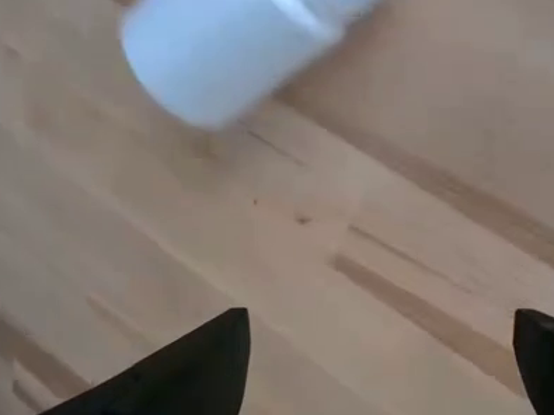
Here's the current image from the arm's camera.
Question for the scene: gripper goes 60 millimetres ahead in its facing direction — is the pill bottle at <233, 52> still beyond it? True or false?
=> false
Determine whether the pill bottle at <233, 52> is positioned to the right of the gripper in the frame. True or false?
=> false
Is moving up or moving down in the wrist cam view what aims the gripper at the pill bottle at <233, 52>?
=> up
